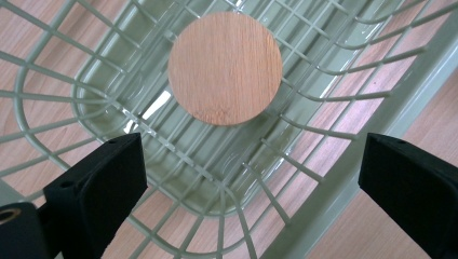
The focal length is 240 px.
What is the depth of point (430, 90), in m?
0.111
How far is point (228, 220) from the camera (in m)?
0.268
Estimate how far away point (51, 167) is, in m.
0.276
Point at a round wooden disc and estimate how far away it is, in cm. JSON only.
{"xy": [225, 62], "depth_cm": 13.9}
